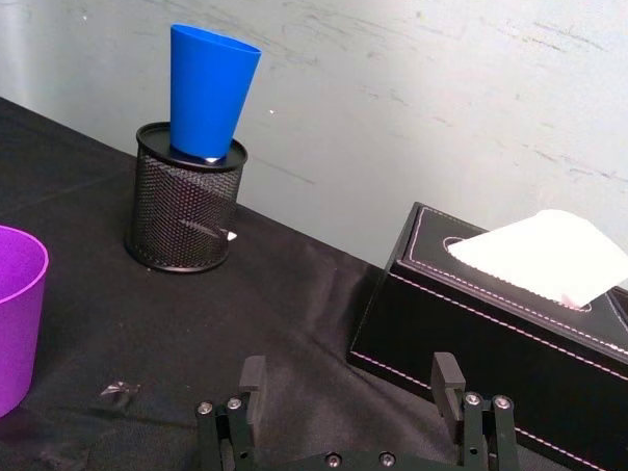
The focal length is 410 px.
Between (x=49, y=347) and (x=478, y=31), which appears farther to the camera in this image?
(x=478, y=31)

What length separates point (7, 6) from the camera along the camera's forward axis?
816mm

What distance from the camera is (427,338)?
0.275 m

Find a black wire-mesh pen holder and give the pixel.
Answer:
(184, 209)

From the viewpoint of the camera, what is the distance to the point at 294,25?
63.1 cm

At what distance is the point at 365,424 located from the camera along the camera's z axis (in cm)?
25.8

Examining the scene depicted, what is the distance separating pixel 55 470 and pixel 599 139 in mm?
663

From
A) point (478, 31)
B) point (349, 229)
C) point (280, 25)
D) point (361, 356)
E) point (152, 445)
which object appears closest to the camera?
point (152, 445)

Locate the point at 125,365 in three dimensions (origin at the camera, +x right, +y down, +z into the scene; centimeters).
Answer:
(-11.3, 7.8, 24.6)

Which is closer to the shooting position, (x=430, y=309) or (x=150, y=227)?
(x=430, y=309)

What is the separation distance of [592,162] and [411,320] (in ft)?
1.500

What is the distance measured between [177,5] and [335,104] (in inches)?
12.64

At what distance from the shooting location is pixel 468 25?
550mm

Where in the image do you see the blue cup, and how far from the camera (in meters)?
[207,90], 0.276 meters

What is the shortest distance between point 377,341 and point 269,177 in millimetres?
511

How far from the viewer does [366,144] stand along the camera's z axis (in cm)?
66.2

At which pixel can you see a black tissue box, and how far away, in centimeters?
[506, 328], 25.4 centimeters

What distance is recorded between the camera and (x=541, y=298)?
284 millimetres

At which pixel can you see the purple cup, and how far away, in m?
(9, 317), 0.163 m

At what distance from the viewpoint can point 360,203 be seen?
70.6cm

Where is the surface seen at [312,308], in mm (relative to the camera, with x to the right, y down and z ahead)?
(-1, 61, 343)
